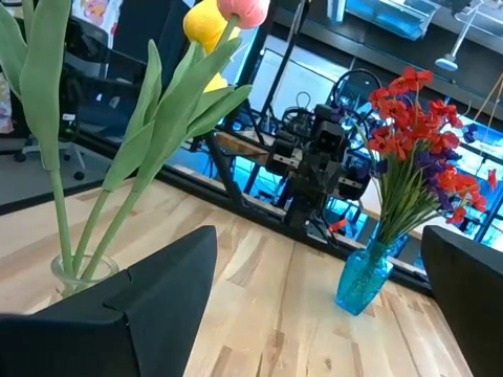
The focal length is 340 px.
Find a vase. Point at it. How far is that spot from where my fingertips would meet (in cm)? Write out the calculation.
Where the fingertips would meet: at (328, 242), depth ~ 10.9 cm
Vase: at (366, 271), depth ~ 55.0 cm
Ahead = object depth - fingertip depth = 55.0 - 10.9 = 44.1 cm
Right of the fingertips ~ 10.4 cm
Down from the fingertips ~ 12.3 cm
Straight-line distance = sqrt(ahead**2 + right**2 + down**2) = sqrt(44.1**2 + 10.4**2 + 12.3**2) = 46.9 cm
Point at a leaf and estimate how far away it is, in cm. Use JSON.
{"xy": [0, 30], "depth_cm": 17.8}
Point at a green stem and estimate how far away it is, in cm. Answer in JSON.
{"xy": [93, 218], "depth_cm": 21.6}
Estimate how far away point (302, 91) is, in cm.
398.9
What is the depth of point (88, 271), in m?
0.201
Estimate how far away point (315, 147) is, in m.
0.632
